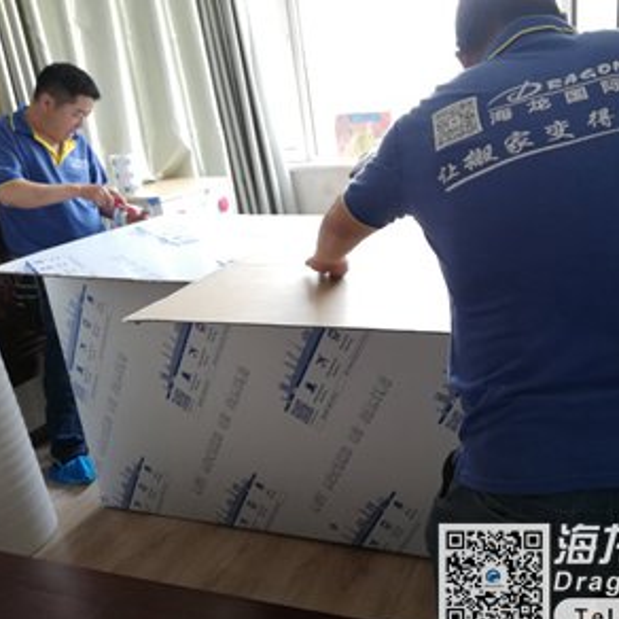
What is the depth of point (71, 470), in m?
2.581
